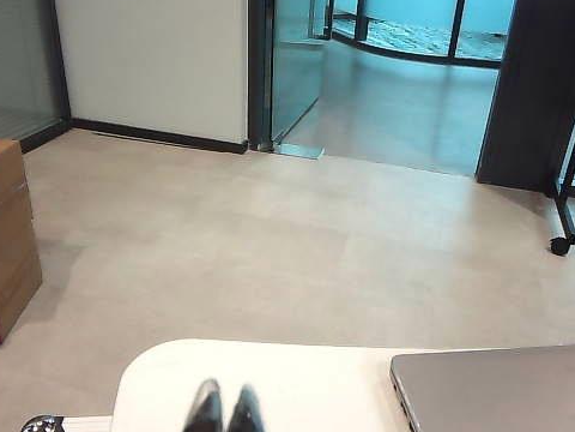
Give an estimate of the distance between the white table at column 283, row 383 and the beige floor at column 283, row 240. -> About 1.51 m.
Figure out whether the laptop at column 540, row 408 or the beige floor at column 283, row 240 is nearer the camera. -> The laptop.
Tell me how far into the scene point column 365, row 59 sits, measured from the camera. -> About 3.97 m.
